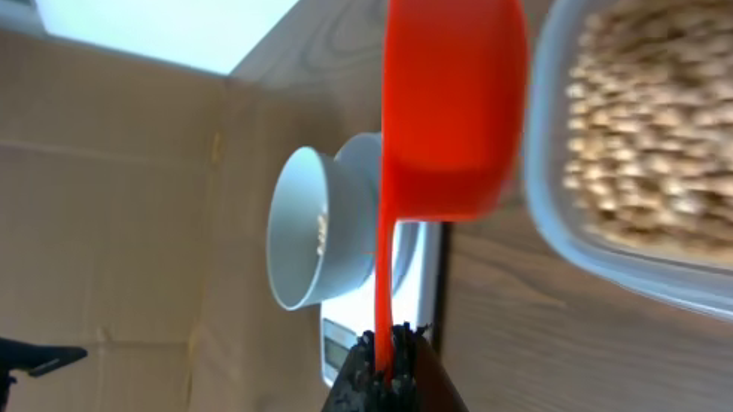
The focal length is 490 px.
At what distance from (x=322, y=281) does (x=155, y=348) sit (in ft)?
2.882

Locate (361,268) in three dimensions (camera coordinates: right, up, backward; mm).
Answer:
(-3, -43, -332)

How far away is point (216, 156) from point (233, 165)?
17.9 centimetres

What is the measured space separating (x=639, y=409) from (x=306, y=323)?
0.380 metres

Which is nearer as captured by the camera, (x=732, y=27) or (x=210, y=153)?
(x=732, y=27)

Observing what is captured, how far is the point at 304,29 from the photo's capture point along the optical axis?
0.654m

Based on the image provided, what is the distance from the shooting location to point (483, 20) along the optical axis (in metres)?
0.098

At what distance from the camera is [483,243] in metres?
0.301

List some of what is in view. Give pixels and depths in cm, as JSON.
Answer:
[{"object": "red scoop", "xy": [449, 91], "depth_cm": 9.7}]

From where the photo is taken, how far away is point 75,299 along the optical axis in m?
0.976

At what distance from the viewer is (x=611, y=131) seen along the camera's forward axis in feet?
0.537

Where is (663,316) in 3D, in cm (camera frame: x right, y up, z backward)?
(12.5, -4.6, -19.9)

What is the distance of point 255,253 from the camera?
0.733m

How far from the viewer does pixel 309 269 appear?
1.305ft

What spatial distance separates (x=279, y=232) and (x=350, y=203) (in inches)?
4.24

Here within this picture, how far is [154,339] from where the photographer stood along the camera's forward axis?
103.9 centimetres

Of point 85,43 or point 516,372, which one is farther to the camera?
point 85,43

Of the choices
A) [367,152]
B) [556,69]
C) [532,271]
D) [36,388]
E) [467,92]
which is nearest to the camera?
[467,92]
